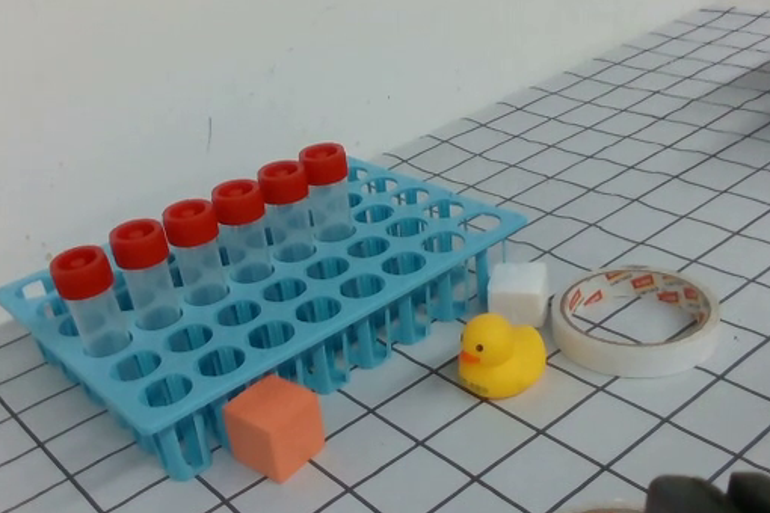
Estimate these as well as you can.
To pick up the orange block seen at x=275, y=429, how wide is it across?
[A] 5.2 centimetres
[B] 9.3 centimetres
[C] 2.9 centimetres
A
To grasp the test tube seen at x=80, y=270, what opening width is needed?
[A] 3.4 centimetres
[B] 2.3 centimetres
B
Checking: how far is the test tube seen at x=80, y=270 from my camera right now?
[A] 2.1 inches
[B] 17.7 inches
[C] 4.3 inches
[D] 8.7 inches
B
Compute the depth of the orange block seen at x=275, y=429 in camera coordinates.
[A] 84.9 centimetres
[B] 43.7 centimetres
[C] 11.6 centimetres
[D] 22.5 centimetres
B
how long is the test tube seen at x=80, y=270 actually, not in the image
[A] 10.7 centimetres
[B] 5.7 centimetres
B
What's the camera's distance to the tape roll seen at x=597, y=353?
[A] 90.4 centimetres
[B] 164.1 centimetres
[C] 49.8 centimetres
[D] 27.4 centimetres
C
